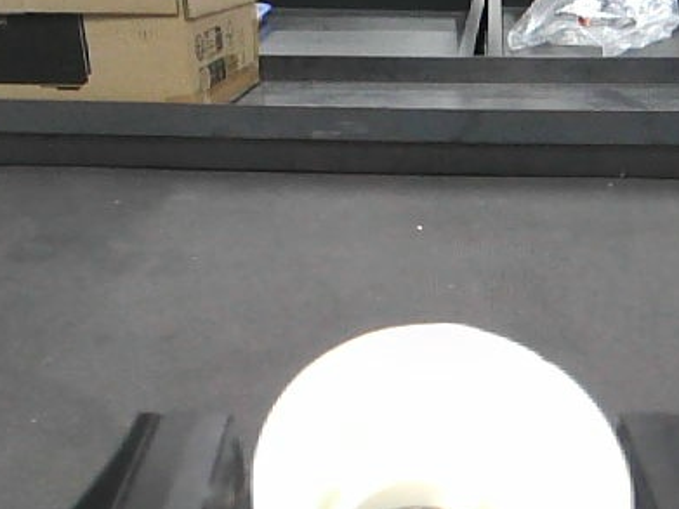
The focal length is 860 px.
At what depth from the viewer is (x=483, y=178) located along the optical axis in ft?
2.909

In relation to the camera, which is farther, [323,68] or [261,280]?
[323,68]

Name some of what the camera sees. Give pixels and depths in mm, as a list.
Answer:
- belt (131,289): 749 mm
- crumpled plastic bag (596,9): 1460 mm

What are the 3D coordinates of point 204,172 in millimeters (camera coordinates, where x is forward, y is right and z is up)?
(932, -143, 87)

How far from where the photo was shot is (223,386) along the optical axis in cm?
63.2

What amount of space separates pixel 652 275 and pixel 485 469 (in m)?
0.648

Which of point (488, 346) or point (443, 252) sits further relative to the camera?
point (443, 252)

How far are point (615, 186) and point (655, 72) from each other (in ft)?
1.145

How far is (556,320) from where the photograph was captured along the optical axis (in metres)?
0.670

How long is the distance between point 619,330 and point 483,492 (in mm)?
572

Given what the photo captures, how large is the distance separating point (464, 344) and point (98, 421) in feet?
1.781

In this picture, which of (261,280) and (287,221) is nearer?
(261,280)

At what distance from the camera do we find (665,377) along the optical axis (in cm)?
60.2

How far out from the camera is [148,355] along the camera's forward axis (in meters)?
0.670

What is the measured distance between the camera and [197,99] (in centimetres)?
93.0

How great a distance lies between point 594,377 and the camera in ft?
1.995

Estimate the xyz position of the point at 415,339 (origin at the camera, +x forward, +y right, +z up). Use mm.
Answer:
(108, 10, -11)

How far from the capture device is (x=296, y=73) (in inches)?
46.01
